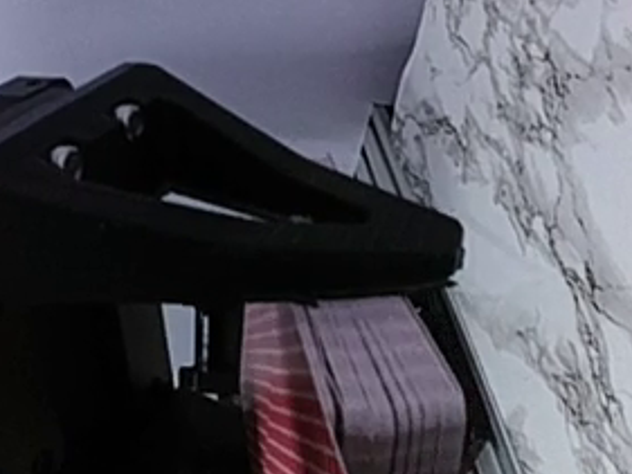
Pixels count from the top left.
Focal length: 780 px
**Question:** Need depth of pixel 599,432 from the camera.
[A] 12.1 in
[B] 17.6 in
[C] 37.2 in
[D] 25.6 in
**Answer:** A

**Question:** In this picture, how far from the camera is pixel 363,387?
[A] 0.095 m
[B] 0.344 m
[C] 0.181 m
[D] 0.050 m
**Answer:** A

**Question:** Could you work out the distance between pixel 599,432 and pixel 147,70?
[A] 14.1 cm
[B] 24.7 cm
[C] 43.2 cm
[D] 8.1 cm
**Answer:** B

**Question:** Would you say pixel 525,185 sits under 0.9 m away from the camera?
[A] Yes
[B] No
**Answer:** A

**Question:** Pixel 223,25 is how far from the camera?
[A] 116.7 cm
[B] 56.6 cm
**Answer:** B

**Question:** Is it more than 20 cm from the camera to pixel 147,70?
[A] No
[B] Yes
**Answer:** A

